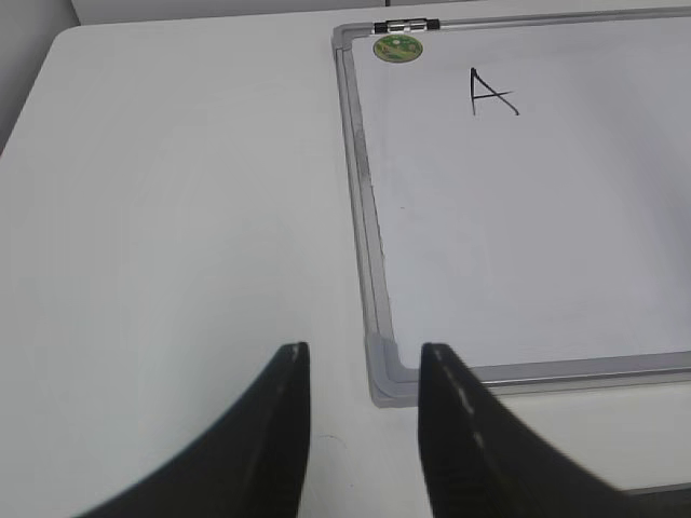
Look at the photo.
the magnet @ x=397, y=49 further than 50 inches from cam
(yes/no)
No

Taking 8 inches as the threshold, is the white table @ x=173, y=216 beyond it from the camera? (yes/no)
Yes

Let me know the depth of point x=604, y=225. (in inches) Leave out the unit.
17.0

Give the depth of point x=308, y=493 relative to the camera. (in inches) Leave out the unit.
12.4

the camera and point x=583, y=212 more than 8 inches apart? (yes/no)
Yes

What's the extra depth of point x=543, y=66 beyond point x=517, y=199? (in inches) Leave out the unit.
4.6

Which of these is closer to the viewer: point x=366, y=418 or point x=361, y=55?
point x=366, y=418

